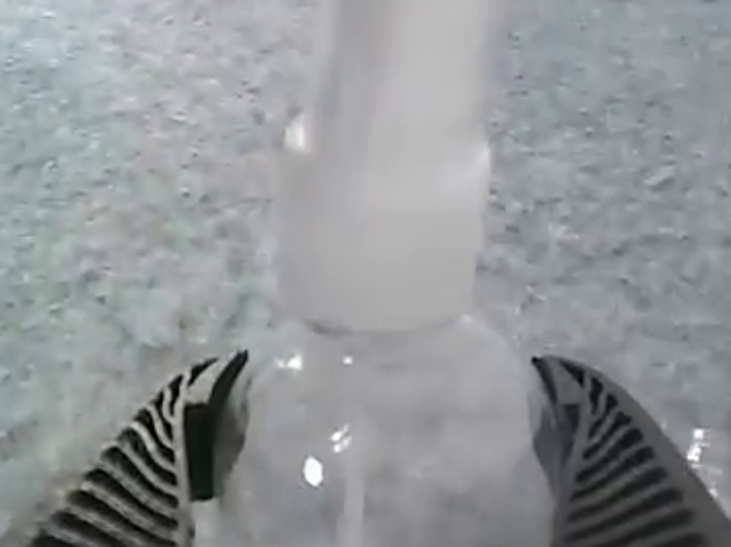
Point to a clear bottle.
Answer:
[367, 494]

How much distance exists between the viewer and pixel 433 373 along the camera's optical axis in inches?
4.37

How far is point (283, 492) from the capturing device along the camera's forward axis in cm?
11.2

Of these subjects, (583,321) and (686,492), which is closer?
(686,492)

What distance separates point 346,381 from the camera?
0.362ft

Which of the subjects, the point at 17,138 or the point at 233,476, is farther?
the point at 17,138

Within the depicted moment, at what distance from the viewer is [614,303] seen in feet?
0.90

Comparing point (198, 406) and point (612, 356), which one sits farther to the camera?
point (612, 356)

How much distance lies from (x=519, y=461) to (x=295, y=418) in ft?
0.09

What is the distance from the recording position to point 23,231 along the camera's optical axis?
305mm

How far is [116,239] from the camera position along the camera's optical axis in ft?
0.98

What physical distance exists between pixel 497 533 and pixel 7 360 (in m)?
0.20

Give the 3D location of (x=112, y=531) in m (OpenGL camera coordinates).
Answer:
(-0.024, -0.025, -0.095)

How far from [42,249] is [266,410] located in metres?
0.21

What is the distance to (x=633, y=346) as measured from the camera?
26.4cm

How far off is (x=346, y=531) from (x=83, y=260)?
203 millimetres

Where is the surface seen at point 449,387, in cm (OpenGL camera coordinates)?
(1.0, -1.4, -11.2)

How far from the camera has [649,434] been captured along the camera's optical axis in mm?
106
